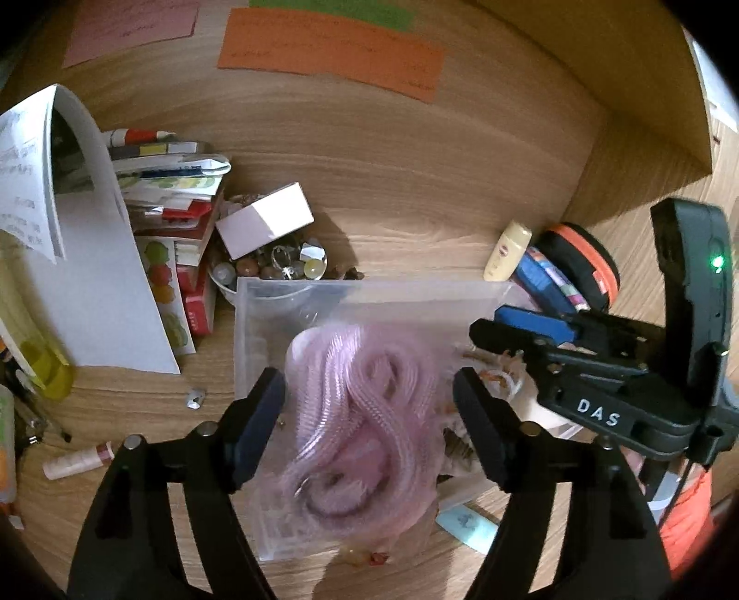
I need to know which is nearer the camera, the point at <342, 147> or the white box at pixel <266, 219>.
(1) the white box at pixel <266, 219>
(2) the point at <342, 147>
1
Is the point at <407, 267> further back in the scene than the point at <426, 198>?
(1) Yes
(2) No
1
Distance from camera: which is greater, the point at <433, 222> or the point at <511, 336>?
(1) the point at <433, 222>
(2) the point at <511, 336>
1
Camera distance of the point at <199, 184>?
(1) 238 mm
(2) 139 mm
2
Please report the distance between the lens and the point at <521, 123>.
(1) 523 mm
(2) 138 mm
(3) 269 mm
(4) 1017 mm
3
